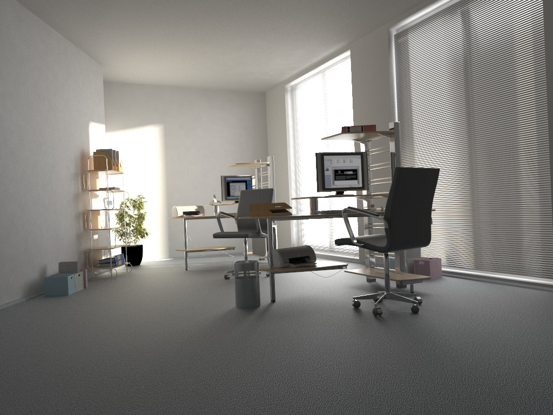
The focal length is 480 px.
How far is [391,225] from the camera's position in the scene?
332 centimetres

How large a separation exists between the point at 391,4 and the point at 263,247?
3.48 meters

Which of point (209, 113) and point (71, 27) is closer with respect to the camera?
point (71, 27)

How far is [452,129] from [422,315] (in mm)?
2467

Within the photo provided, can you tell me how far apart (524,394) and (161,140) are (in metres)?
7.19

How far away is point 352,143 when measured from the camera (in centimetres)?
689

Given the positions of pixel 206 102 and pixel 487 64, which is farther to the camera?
pixel 206 102

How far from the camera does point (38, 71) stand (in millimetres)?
5176

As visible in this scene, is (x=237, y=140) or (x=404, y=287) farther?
(x=237, y=140)

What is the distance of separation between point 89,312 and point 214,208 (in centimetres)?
306

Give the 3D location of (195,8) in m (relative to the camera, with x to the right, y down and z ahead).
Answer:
(-0.88, -2.15, 5.18)

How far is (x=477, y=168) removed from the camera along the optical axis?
4.78 m

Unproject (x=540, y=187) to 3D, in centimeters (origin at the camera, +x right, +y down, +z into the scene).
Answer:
(231, -17, 418)

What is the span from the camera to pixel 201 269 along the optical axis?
6554mm

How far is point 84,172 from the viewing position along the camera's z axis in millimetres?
6262

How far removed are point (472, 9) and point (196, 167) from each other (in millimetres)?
5158

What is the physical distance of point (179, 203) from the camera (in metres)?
8.32

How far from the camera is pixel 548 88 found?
401 centimetres

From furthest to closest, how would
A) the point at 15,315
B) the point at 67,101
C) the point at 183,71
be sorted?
1. the point at 183,71
2. the point at 67,101
3. the point at 15,315

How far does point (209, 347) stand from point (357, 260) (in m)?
4.06

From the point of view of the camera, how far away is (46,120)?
532 centimetres

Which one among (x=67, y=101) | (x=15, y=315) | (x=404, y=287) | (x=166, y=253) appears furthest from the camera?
(x=166, y=253)

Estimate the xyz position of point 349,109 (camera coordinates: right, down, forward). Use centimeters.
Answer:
(104, -138, 678)
